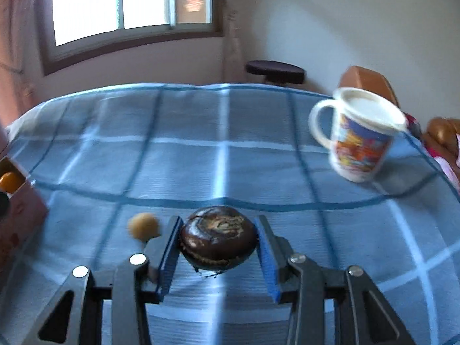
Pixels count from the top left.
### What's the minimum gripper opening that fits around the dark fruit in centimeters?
4 centimetres.

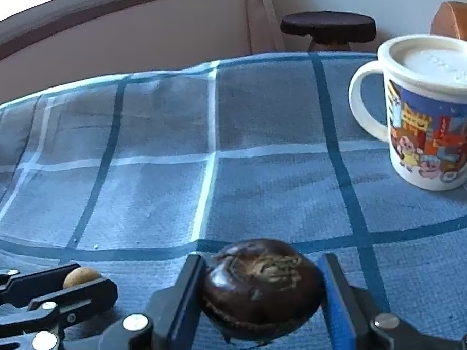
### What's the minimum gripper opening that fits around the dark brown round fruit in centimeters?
4 centimetres.

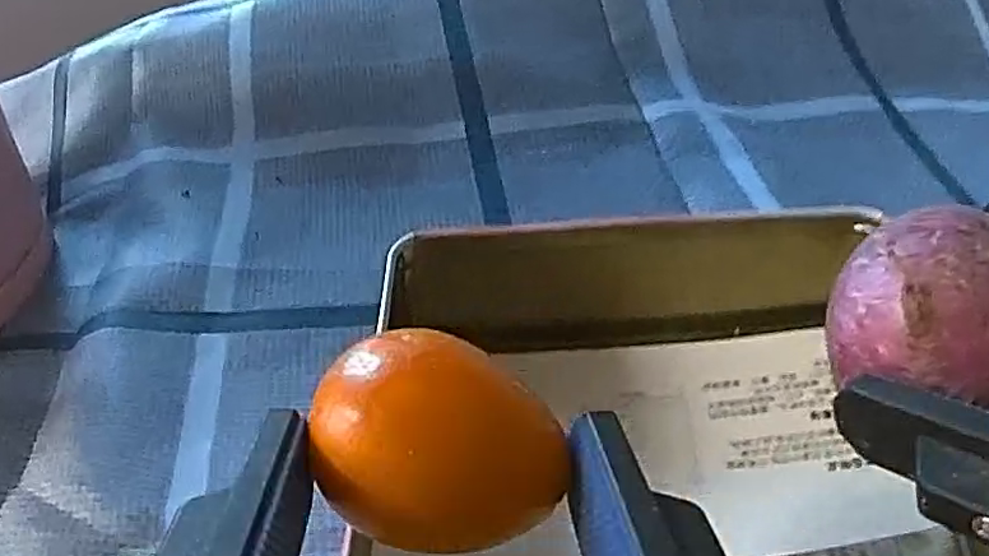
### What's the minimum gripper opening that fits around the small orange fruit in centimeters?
4 centimetres.

